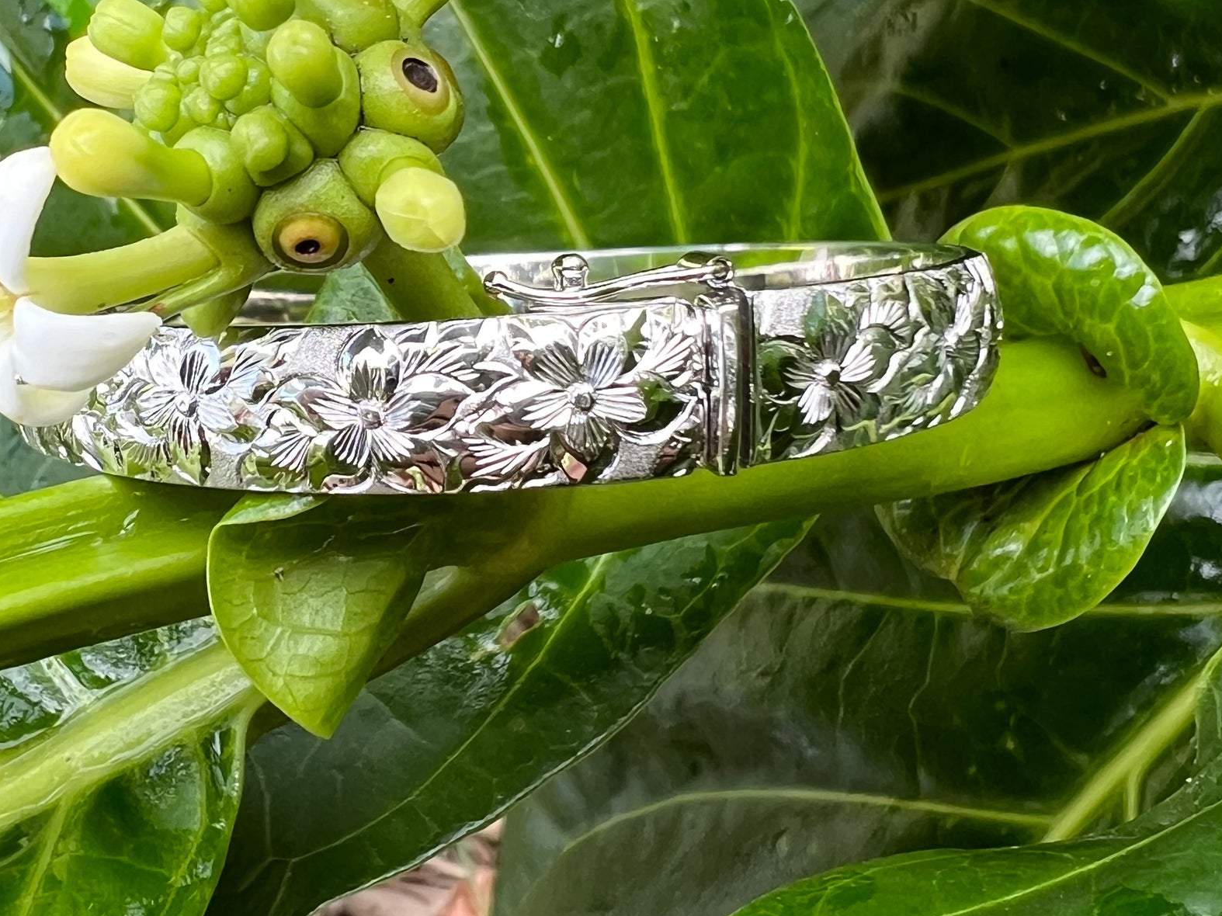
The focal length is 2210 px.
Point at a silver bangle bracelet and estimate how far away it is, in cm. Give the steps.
Location: (564, 379)
Edge pixels: (24, 435), (994, 324)
Apparent size = sqrt((994 - 24)^2 + (435 - 324)^2) = 976 px
Real size ≈ 6.5 cm
Depth = focal length * real size / apparent size = 2210 * 6.5 / 976 = 14.7 cm
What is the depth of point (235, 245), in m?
0.137
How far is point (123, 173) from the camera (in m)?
0.128
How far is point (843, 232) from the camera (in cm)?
19.1
